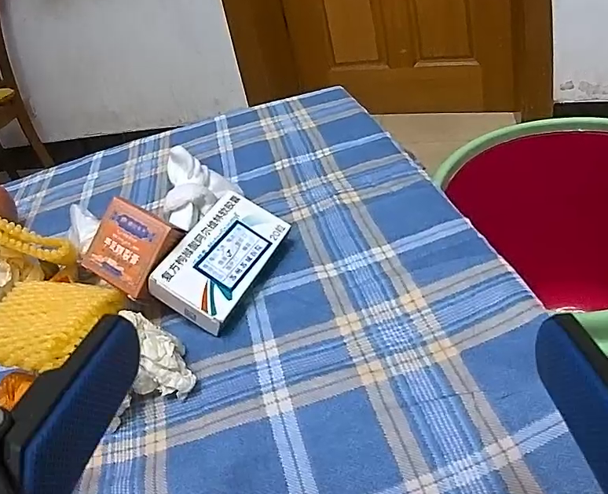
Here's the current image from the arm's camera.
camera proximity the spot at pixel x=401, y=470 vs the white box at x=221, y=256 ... the spot at pixel x=401, y=470
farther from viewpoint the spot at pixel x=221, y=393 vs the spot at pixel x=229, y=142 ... the spot at pixel x=229, y=142
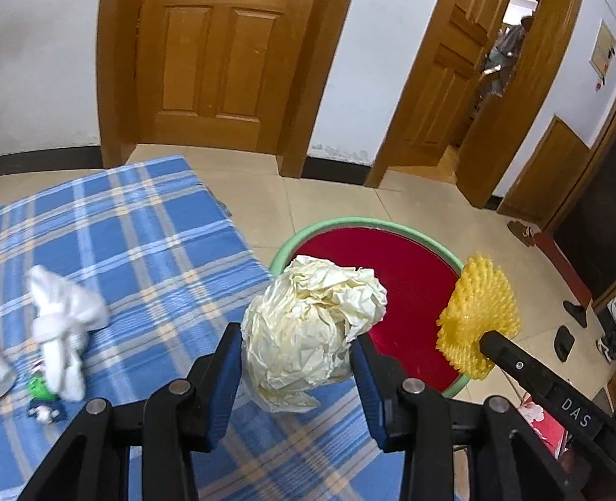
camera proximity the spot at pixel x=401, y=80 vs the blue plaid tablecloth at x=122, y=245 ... the blue plaid tablecloth at x=122, y=245
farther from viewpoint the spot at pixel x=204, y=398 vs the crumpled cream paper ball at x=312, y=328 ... the crumpled cream paper ball at x=312, y=328
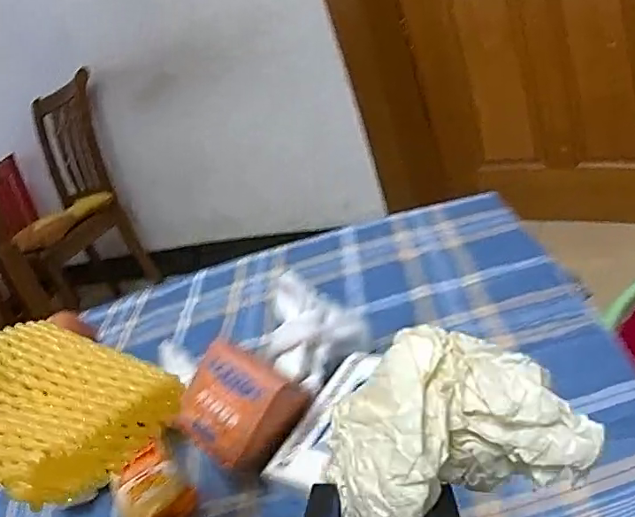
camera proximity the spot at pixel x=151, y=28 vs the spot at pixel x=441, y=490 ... the spot at pixel x=441, y=490
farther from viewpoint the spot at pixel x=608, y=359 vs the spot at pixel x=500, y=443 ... the spot at pixel x=608, y=359
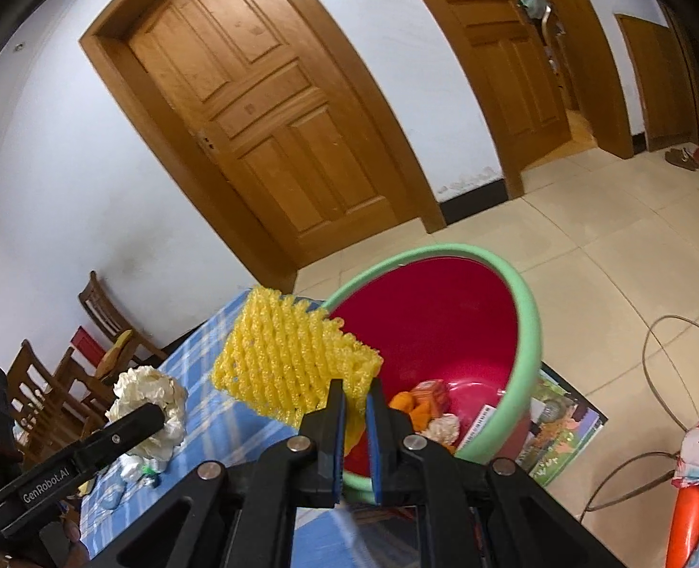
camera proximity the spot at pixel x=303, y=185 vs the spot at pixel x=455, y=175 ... the spot at pixel x=455, y=175
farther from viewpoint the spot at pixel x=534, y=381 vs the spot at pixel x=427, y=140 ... the spot at pixel x=427, y=140
